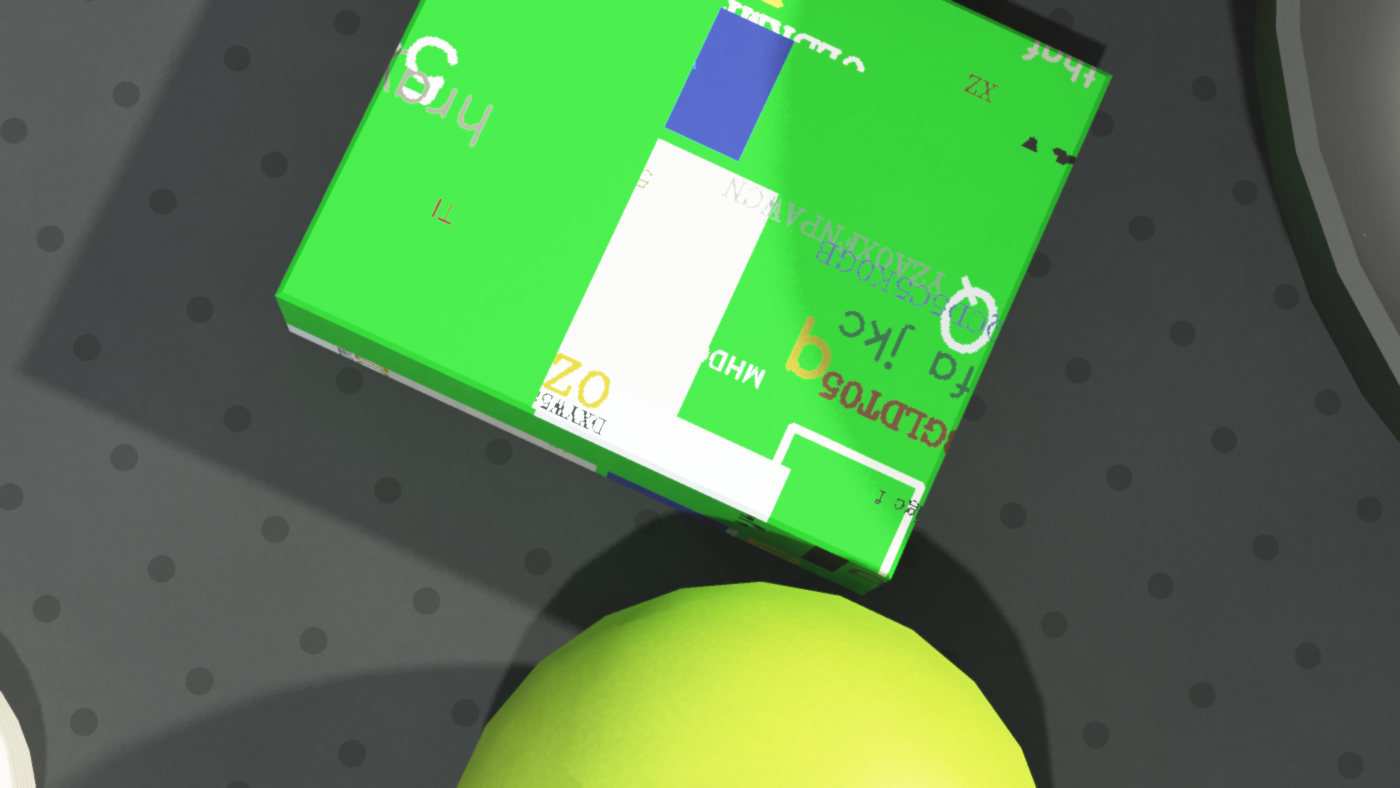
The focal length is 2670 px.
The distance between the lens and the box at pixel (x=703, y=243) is 14 inches.
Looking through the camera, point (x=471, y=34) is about 15 inches away.
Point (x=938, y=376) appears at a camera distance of 14 inches.
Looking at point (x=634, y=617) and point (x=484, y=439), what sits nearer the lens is point (x=634, y=617).
